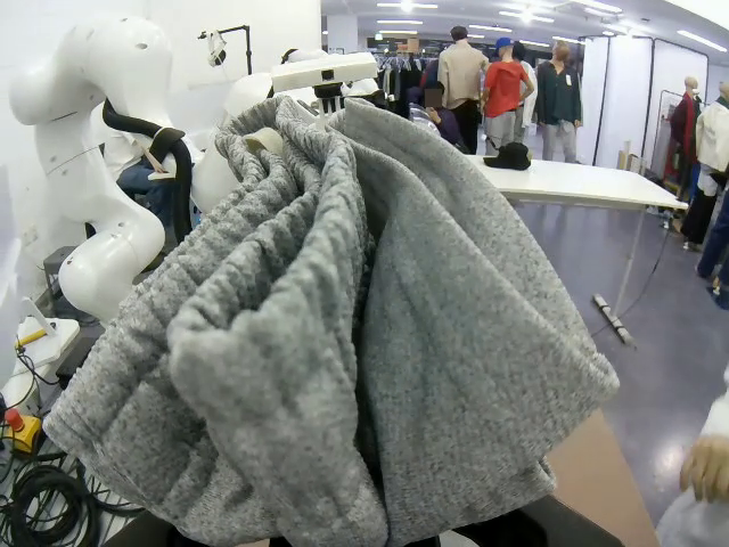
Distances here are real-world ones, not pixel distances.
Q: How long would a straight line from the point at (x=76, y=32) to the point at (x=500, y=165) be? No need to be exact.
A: 1.9 m
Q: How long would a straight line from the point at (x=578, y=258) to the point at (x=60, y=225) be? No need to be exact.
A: 4.0 m
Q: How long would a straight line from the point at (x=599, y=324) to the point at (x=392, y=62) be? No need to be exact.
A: 3.1 m
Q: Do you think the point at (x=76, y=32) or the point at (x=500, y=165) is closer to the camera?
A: the point at (x=76, y=32)
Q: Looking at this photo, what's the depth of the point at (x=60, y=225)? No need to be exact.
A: 2.6 m
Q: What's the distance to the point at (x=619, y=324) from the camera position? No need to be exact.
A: 2.1 m
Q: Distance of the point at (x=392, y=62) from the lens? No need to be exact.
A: 3.7 m
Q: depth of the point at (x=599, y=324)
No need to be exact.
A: 2.2 m
